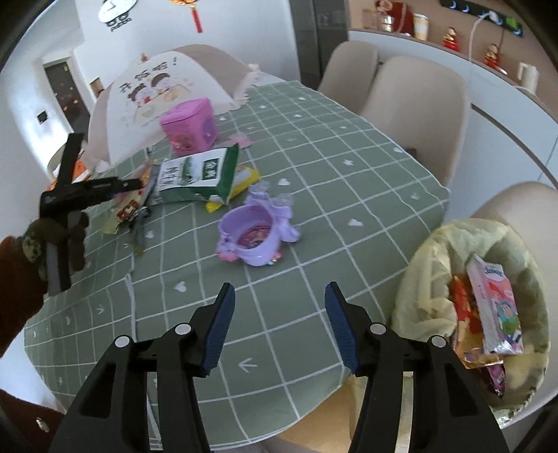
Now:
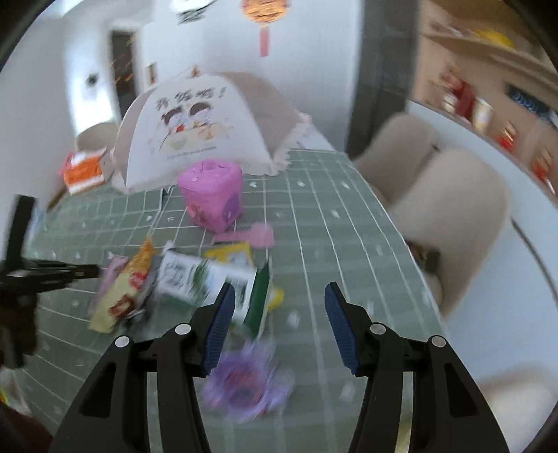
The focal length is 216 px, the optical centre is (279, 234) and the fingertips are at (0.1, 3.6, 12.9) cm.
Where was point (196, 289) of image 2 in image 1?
[184, 177]
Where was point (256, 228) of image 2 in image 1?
[233, 138]
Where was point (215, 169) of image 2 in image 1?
[188, 103]
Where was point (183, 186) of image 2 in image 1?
[164, 122]
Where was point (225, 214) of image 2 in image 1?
[205, 134]
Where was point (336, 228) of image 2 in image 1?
[302, 122]
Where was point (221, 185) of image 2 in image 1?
[196, 108]
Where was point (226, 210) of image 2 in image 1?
[205, 130]
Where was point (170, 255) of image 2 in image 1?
[165, 163]
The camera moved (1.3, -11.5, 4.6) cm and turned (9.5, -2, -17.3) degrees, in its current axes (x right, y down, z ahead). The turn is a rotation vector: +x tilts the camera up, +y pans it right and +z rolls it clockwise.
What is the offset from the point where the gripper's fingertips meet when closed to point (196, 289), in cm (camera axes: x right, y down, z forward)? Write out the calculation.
Same point in image 1: (184, 177)
Lens distortion: too large to triangulate
Depth ≈ 22.1 cm
Right of the camera ≈ -9.1 cm
Down from the camera ≈ 6.1 cm
Offset = (right, down, depth) - fingertips = (-9.1, 6.1, 22.1) - (0.1, 3.6, 12.9) = (-9.2, 2.5, 9.2) cm
Between the fingers? no
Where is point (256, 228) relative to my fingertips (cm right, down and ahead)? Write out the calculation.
Same point in image 1: (233, 138)
Lens distortion: too large to triangulate
Depth ≈ 34.6 cm
Right of the camera = (x - centre x) × depth / focal length = (256 - 279) × 34.6 / 216 = -3.7 cm
Down from the camera = (y - centre y) × depth / focal length = (228 - 234) × 34.6 / 216 = -1.0 cm
Offset = (right, down, depth) - fingertips = (-3.7, -1.0, 34.6) - (0.1, 3.6, 12.9) = (-3.8, -4.6, 21.7) cm
Between the fingers? no
